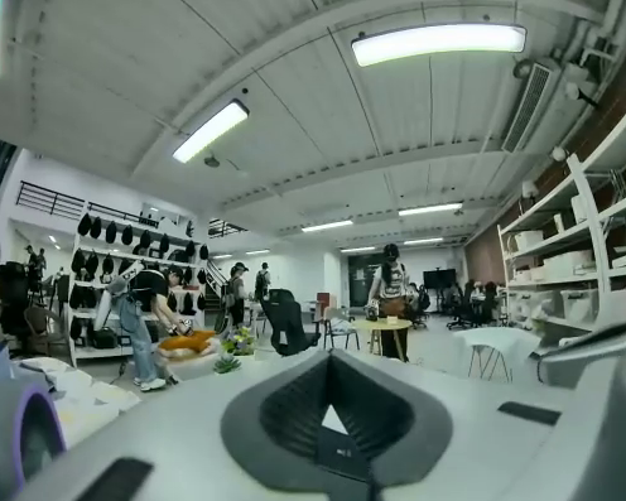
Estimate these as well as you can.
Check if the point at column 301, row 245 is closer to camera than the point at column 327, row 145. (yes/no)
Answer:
No.
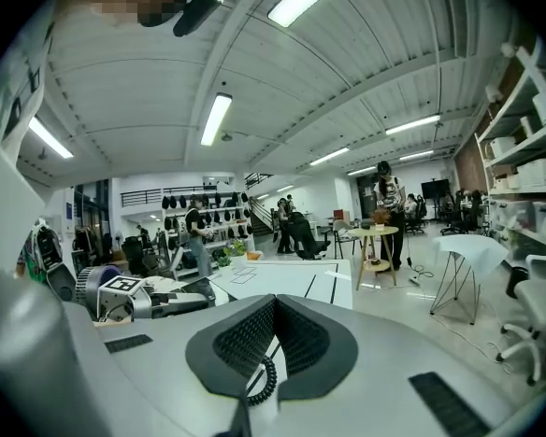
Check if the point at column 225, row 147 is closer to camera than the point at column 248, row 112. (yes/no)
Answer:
No.
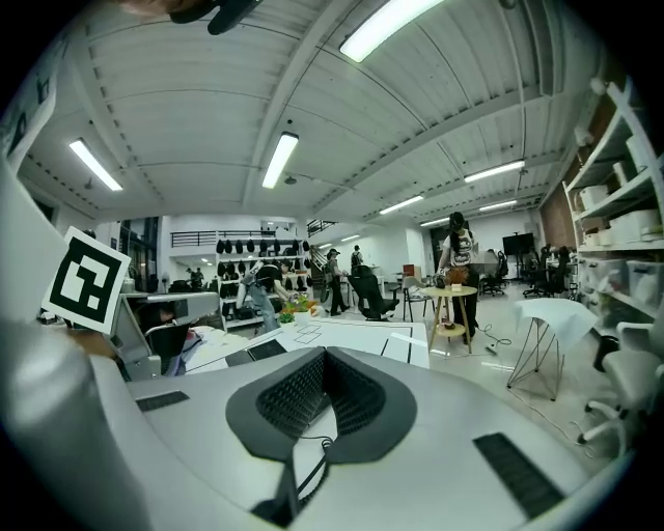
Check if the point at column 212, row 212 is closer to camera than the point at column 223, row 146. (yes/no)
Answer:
No.
